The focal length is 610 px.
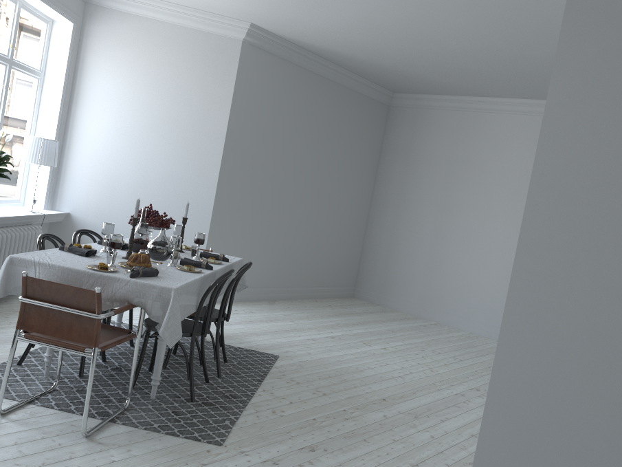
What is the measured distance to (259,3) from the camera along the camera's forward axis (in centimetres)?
621

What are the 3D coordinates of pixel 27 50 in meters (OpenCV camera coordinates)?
(-2.90, -1.87, 6.23)

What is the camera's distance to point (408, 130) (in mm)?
9570

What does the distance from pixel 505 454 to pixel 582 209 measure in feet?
2.49

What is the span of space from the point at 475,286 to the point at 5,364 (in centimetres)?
637

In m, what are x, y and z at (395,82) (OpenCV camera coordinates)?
(1.22, -2.19, 8.80)

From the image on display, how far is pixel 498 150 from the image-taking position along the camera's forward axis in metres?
8.66

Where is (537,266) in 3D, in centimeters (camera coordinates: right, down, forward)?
(67, 10, 180)

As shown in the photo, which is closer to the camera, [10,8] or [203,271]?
[203,271]

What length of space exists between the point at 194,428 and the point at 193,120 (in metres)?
4.26

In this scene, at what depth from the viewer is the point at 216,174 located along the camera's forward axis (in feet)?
23.7

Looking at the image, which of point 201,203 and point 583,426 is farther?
point 201,203

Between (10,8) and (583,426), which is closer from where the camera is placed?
(583,426)

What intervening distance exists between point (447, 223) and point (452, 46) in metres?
3.24

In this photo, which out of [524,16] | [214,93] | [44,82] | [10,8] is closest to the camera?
[524,16]

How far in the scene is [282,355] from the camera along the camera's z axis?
5.70 m

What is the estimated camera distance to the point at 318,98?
27.6 ft

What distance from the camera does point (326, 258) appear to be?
9.25 metres

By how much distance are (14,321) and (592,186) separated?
194 inches

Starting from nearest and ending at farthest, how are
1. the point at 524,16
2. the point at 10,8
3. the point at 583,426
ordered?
1. the point at 583,426
2. the point at 524,16
3. the point at 10,8

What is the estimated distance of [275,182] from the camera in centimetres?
804

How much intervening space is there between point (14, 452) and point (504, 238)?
6976mm

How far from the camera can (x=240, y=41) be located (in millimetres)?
7131
